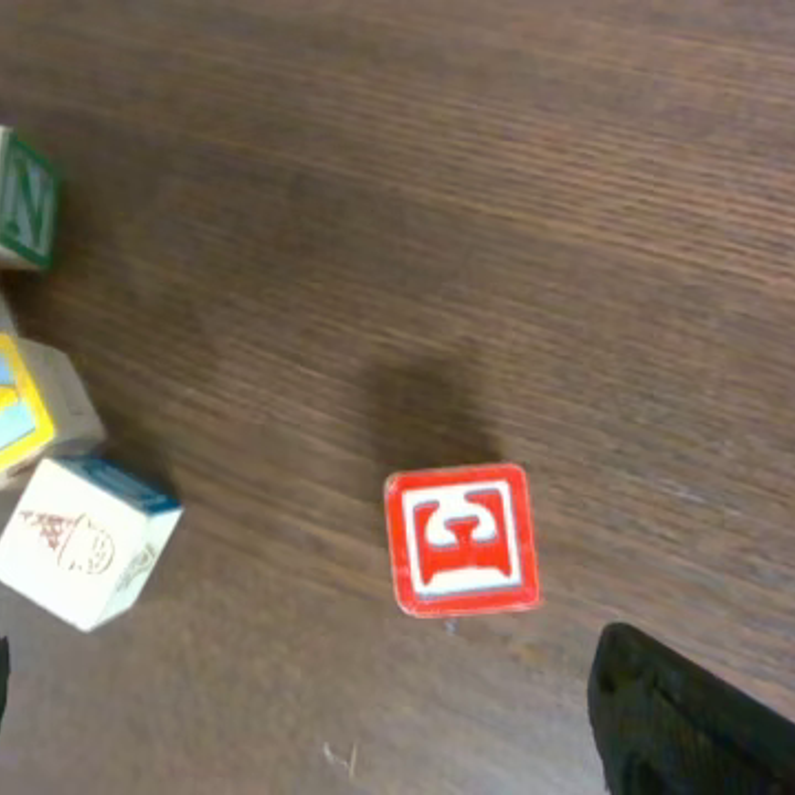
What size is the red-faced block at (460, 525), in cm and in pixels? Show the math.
Real span ≈ 3.1 cm
Endpoints: (455, 469), (468, 615)
Span in pixels = √((468 - 455)² + (615 - 469)²) = 147 px
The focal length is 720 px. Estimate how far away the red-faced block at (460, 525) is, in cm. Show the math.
Depth = focal length · real span / span in pixels = 720 · 3.1 / 147 = 15.2 cm
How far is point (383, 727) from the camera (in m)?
0.180
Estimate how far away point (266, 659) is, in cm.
18.6
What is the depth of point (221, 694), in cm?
18.6
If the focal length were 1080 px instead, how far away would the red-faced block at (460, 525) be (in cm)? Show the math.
Depth = focal length · real span / span in pixels = 1080 · 3.1 / 147 = 22.8 cm
